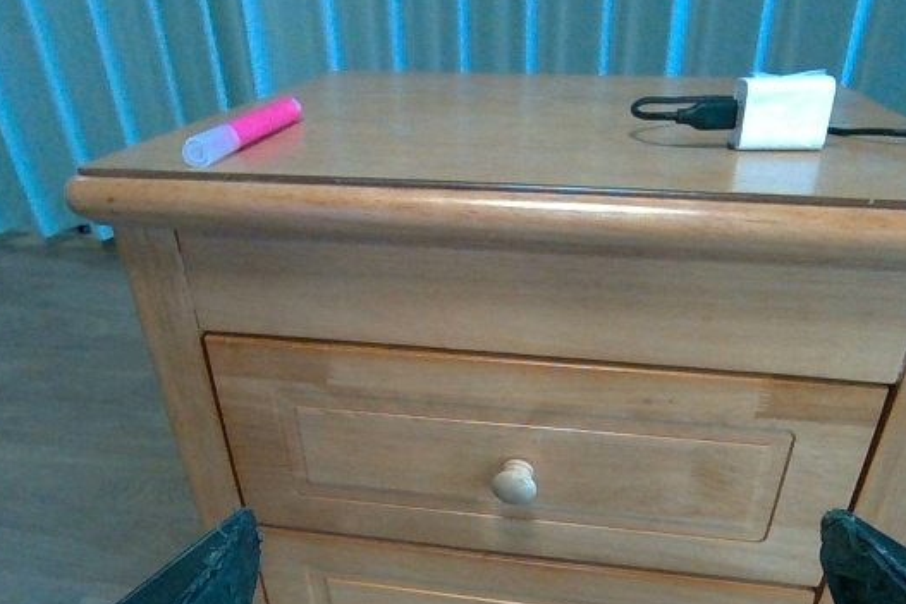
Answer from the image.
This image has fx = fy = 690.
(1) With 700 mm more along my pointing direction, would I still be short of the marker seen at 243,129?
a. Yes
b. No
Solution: b. No
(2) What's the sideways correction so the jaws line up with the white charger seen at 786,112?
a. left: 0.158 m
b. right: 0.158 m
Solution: b. right: 0.158 m
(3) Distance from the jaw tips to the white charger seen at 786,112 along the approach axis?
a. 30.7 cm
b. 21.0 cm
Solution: a. 30.7 cm
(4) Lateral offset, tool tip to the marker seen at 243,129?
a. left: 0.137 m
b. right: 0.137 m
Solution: a. left: 0.137 m
